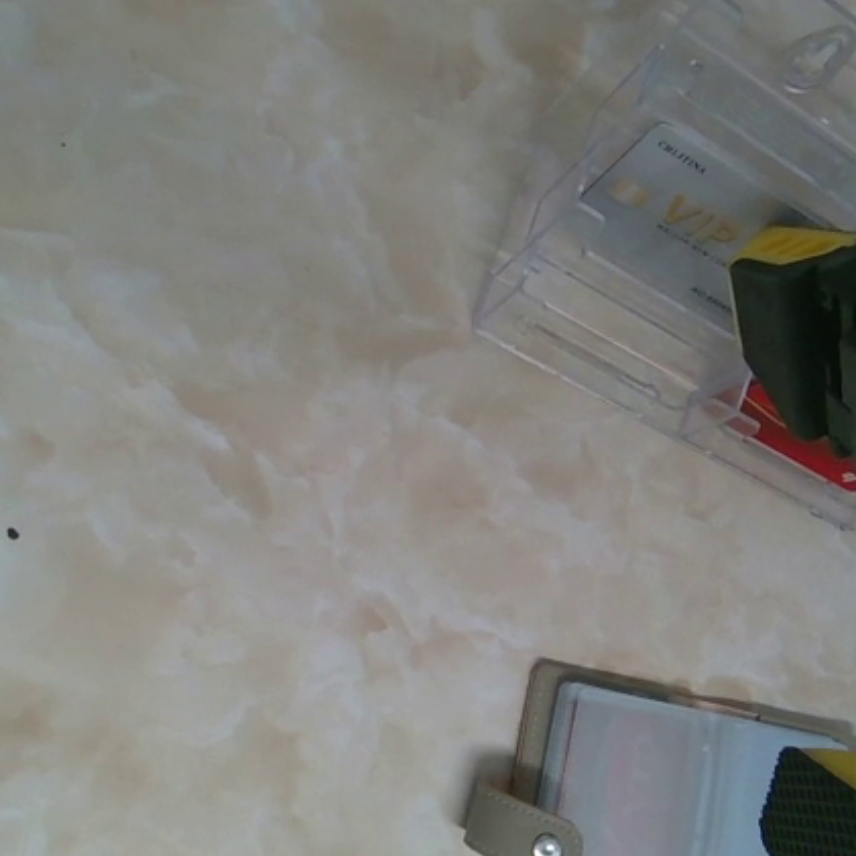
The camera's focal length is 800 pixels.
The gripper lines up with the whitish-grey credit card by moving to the right.
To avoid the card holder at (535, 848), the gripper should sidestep left.
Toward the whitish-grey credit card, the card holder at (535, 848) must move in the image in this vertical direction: up.
